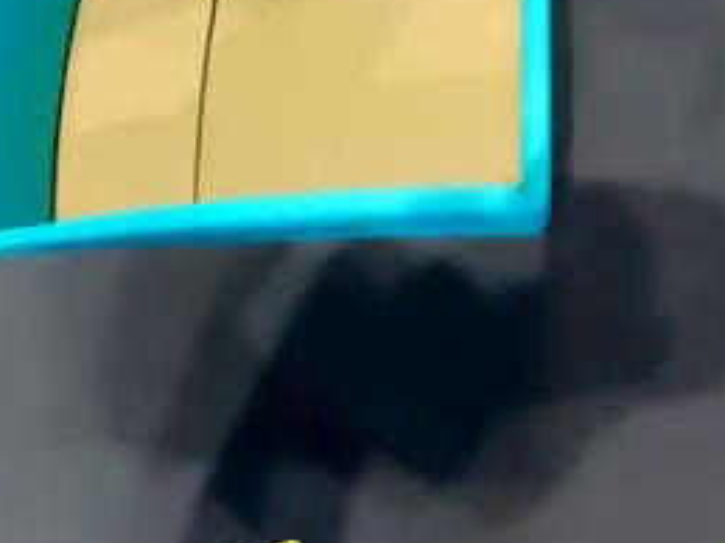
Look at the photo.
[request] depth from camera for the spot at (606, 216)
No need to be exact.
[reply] The spot at (606, 216) sits 298mm from the camera.
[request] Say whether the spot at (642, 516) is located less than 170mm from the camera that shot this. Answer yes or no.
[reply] no
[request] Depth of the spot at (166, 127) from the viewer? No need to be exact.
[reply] In this image, the depth of the spot at (166, 127) is roughly 382mm.
